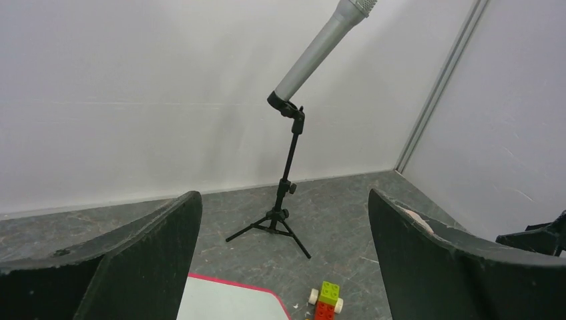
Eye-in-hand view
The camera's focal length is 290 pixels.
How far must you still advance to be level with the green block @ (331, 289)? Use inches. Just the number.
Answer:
2.8
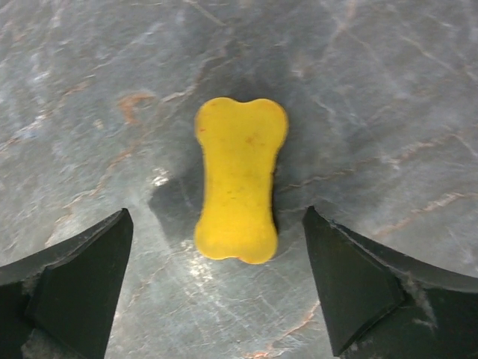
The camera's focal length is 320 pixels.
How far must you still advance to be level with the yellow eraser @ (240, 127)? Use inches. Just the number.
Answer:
0.8
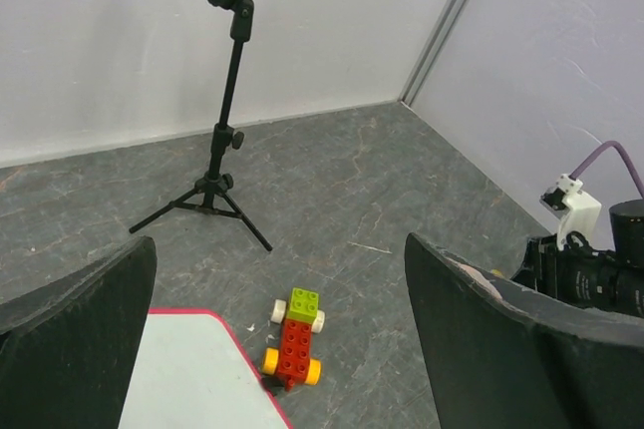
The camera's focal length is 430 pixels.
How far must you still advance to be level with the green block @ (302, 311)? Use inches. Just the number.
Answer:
4.9
